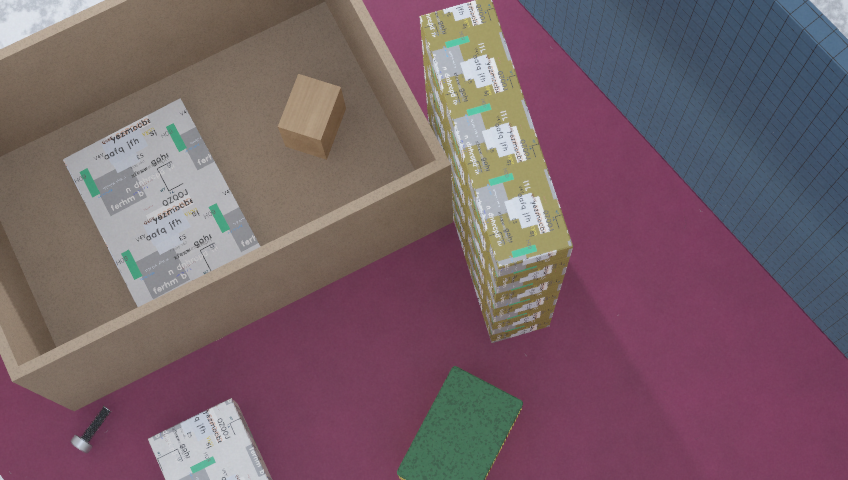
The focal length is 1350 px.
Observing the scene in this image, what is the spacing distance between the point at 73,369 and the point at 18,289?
132mm

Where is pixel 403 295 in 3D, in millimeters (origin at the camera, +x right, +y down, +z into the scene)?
(-19, 50, 1224)

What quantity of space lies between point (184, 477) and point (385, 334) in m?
0.215

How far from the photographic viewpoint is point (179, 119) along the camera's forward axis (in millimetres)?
1257

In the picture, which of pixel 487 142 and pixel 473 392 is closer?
pixel 487 142

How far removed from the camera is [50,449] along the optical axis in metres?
1.198

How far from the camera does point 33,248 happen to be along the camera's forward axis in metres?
1.243

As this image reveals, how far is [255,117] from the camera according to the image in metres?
1.269

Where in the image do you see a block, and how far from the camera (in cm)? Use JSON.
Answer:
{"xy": [312, 116], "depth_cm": 120.9}

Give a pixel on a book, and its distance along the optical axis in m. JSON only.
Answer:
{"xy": [160, 203], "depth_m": 1.237}

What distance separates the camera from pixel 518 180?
950 mm

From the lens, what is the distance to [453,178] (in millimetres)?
1103

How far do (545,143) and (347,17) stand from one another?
22.0 cm

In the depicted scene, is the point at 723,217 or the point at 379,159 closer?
the point at 379,159

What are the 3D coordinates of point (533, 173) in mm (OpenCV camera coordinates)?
(77, -47, 951)

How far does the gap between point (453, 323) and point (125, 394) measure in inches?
11.80

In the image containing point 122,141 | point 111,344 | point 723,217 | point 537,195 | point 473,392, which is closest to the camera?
point 537,195

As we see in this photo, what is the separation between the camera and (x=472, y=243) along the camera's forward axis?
3.608ft

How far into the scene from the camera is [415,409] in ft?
3.926
